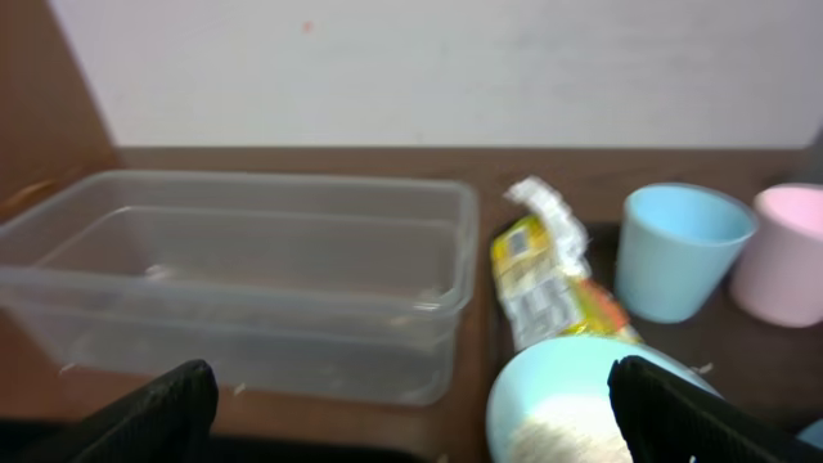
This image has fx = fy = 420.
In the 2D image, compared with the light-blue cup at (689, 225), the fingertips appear lower.
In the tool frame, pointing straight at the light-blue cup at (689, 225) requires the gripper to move down.
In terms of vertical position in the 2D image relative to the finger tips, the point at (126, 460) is further down.
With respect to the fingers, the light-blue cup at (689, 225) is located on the right.
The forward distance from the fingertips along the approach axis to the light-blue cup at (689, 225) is 212 millimetres.
